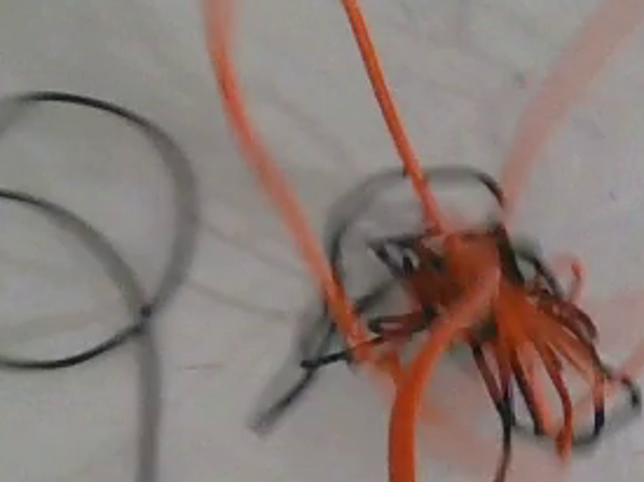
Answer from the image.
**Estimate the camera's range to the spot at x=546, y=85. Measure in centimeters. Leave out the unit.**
21.4

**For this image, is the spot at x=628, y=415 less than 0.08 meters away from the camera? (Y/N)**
N

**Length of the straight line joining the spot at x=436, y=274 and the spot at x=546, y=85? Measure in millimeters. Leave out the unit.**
52

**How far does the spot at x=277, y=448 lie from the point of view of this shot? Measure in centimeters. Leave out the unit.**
19.8

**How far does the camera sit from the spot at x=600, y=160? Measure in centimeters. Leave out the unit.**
21.0

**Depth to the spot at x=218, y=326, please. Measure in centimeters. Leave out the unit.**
20.4

